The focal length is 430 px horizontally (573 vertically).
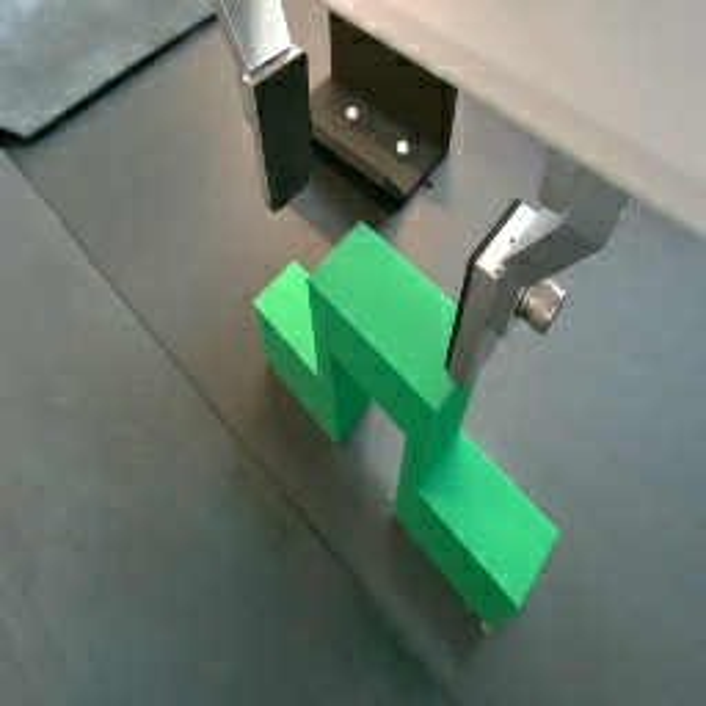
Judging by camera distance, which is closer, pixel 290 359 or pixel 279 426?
pixel 290 359

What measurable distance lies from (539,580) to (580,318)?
129 mm

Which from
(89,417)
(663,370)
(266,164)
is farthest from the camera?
(663,370)

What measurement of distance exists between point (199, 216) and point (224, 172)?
38 mm

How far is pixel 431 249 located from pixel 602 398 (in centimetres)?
12.6

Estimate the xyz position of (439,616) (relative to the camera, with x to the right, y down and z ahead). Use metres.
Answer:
(0.045, 0.094, 0.203)

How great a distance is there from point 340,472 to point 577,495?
0.410 ft

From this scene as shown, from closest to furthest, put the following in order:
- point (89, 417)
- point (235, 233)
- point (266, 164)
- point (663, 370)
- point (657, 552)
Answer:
1. point (266, 164)
2. point (89, 417)
3. point (657, 552)
4. point (663, 370)
5. point (235, 233)

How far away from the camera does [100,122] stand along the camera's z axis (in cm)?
37.0

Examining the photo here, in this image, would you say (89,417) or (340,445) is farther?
(340,445)

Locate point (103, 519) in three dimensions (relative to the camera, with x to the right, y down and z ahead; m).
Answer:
(-0.090, 0.047, 0.158)

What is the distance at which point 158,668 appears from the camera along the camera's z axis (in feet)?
0.43

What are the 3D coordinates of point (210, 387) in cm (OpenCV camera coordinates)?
(-8.0, 1.6, 25.7)

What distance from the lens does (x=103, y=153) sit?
352 millimetres

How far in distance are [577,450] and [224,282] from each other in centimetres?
22.9

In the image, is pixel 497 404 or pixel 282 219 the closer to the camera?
pixel 497 404

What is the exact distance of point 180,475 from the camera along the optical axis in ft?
0.63

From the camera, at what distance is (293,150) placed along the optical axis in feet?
0.54

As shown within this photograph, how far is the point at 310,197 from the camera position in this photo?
1.061 ft

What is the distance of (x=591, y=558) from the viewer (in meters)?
0.21

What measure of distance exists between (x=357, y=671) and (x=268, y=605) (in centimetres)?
3.9

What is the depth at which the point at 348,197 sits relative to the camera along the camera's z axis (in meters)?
0.32

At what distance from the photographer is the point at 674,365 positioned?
0.834ft
